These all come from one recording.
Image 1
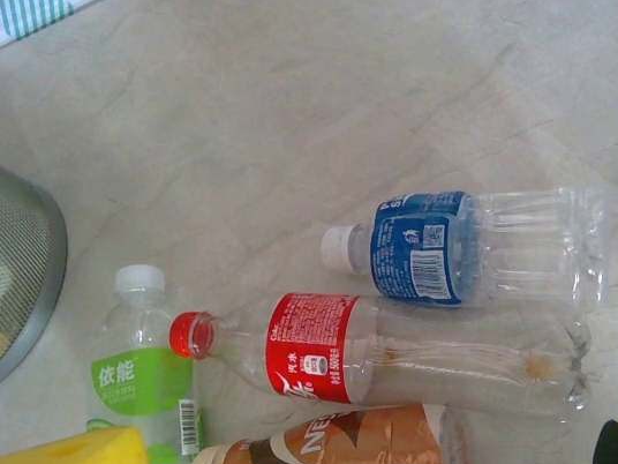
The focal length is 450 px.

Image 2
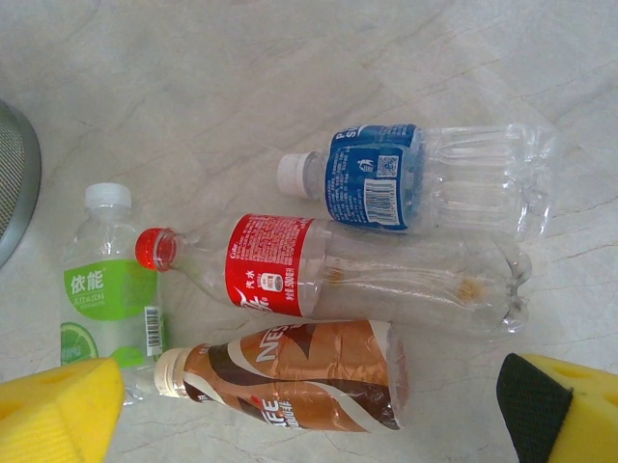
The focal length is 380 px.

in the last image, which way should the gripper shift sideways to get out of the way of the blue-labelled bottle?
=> Left
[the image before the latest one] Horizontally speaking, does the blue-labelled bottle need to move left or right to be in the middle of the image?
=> Left
